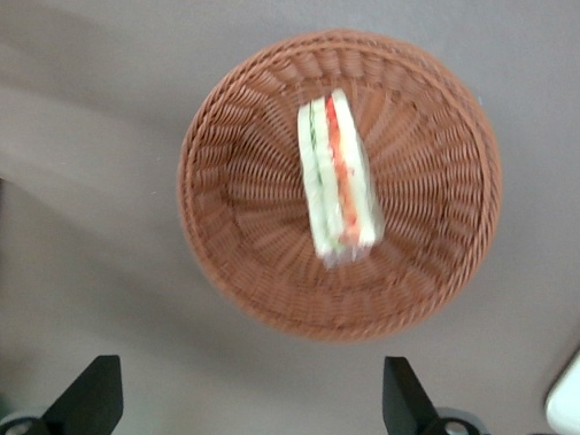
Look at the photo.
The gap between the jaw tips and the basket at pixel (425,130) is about 0.318 meters.
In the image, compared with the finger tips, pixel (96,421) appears lower.
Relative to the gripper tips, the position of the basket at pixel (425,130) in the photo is higher.
